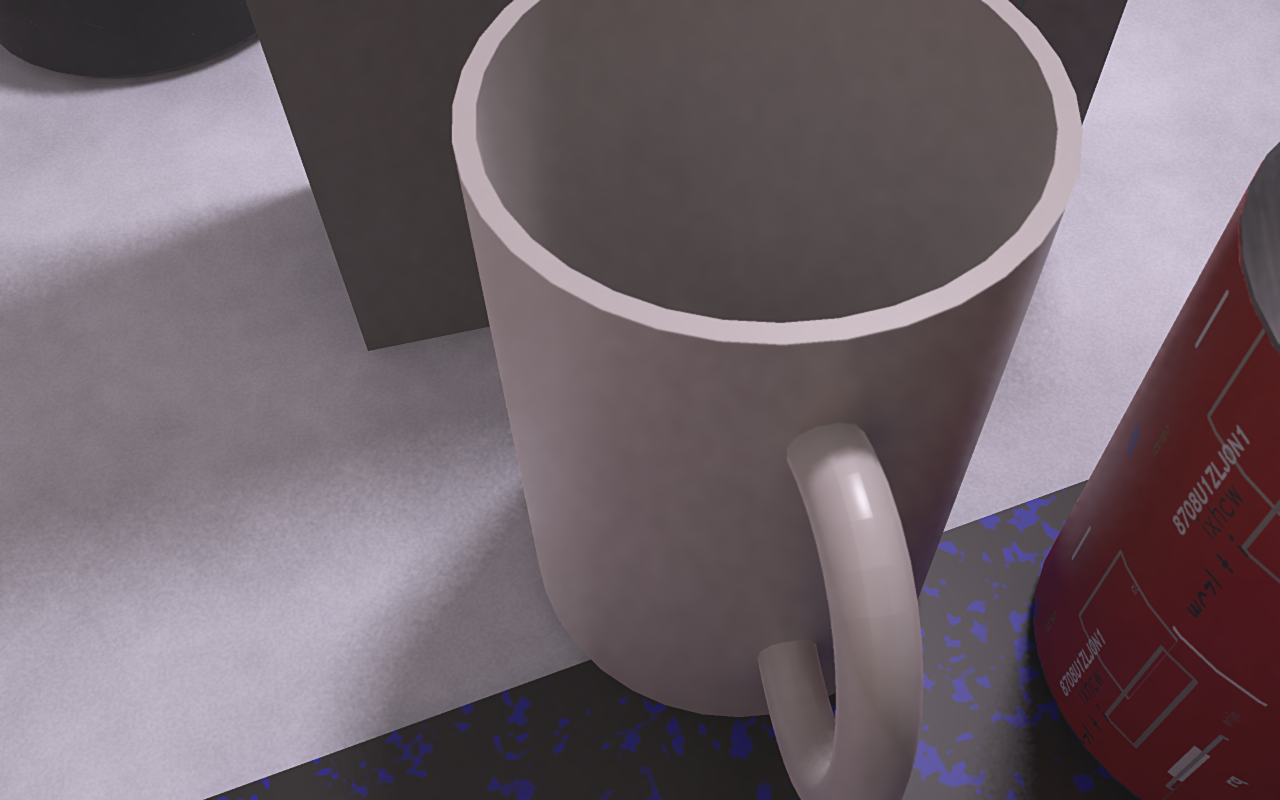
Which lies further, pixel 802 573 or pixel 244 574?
pixel 244 574

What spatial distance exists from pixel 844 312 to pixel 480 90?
3.96 inches

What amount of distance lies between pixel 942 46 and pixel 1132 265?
136 millimetres

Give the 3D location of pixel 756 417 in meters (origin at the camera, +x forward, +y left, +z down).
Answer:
(0.139, -0.014, 0.002)

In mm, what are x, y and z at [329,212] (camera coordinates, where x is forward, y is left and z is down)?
(237, 63, -38)

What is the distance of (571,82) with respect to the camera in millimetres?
180

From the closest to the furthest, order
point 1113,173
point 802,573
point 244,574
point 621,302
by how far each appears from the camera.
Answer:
point 621,302
point 802,573
point 244,574
point 1113,173

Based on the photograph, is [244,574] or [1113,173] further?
[1113,173]

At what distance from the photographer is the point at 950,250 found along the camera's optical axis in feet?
0.632

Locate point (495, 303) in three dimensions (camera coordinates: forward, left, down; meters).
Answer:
(0.154, 0.019, -0.013)

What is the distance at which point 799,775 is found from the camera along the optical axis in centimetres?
17.6

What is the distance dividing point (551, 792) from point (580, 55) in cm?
12.7

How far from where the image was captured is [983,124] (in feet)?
0.562

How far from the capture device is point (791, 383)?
5.24 inches

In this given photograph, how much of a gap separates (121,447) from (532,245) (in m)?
0.164

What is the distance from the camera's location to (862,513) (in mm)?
132

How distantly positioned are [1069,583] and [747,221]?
8.6 centimetres

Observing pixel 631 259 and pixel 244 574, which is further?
pixel 244 574

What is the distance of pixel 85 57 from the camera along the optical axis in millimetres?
324

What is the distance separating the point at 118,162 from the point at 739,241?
0.607ft

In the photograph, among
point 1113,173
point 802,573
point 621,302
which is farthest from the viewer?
point 1113,173

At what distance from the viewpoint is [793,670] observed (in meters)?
0.191

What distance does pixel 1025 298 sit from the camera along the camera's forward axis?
146 millimetres
